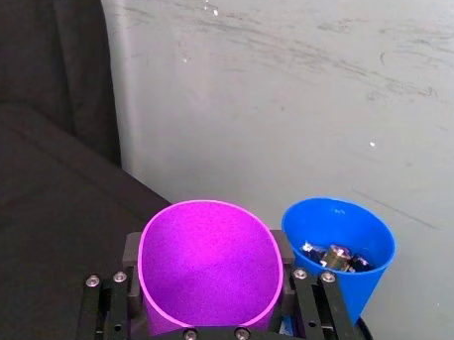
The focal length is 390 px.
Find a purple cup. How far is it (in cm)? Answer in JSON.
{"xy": [210, 260], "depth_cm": 17.0}
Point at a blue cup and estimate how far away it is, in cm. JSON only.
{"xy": [322, 222], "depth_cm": 25.9}
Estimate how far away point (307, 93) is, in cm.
61.7
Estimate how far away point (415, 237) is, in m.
0.560
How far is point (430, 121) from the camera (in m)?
0.492
